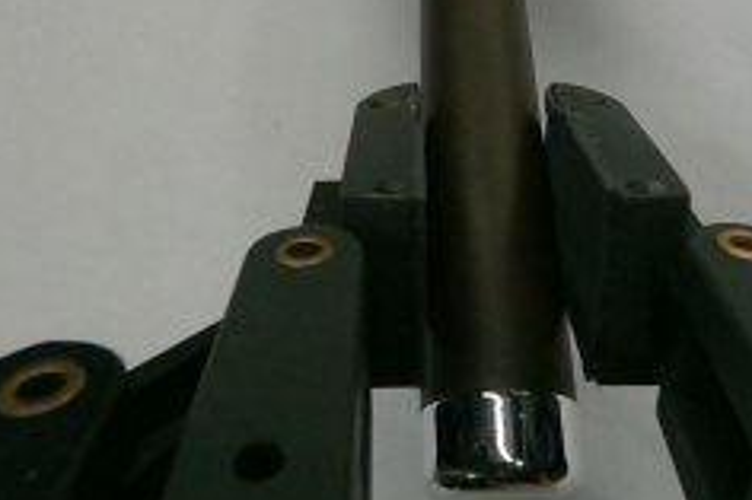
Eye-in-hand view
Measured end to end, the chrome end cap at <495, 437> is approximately 1.4 cm.
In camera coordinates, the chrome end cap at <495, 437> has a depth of 7.1 cm.
